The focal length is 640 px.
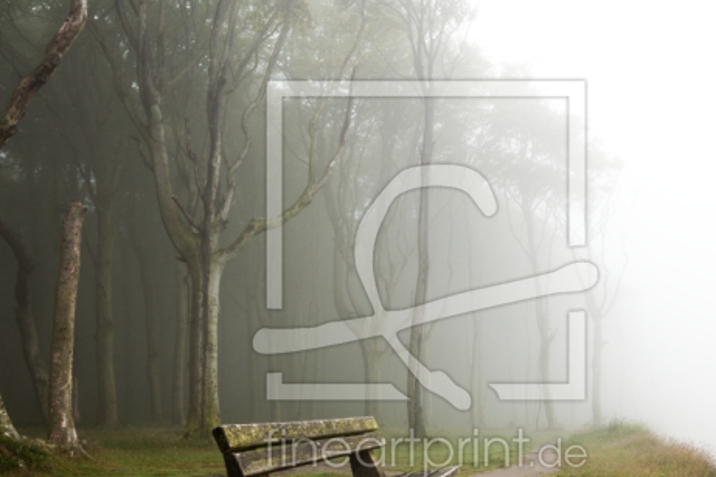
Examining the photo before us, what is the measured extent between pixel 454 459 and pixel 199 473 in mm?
5901

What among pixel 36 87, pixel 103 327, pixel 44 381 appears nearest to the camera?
pixel 36 87

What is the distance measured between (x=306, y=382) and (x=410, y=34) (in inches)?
589

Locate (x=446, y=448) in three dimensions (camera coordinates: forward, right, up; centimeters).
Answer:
(1601, 229, -540)

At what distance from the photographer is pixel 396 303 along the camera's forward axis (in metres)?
32.6

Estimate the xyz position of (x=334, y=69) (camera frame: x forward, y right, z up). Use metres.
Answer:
(20.84, -0.66, 5.32)

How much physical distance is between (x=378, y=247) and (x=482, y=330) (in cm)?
2557

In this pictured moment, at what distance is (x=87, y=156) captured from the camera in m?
23.4

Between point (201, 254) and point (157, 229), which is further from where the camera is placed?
point (157, 229)

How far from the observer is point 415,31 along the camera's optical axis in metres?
22.0

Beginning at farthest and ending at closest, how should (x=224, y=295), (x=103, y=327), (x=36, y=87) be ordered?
(x=224, y=295), (x=103, y=327), (x=36, y=87)

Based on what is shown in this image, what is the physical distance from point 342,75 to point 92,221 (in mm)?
15323

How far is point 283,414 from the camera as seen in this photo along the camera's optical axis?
29.3m

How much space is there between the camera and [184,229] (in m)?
15.3

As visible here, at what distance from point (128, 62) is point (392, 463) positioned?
14818mm

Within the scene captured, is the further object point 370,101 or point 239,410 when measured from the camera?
point 239,410

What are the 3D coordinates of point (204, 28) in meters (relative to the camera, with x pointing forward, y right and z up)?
(19.70, -4.39, 6.07)

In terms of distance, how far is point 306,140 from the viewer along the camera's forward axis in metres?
25.4

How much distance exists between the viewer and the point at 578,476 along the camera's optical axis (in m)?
10.7

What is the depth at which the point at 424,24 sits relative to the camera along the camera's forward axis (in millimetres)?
20906

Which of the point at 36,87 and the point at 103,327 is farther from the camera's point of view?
the point at 103,327

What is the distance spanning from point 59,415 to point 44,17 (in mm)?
15353

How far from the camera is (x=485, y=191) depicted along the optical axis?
29.1 meters
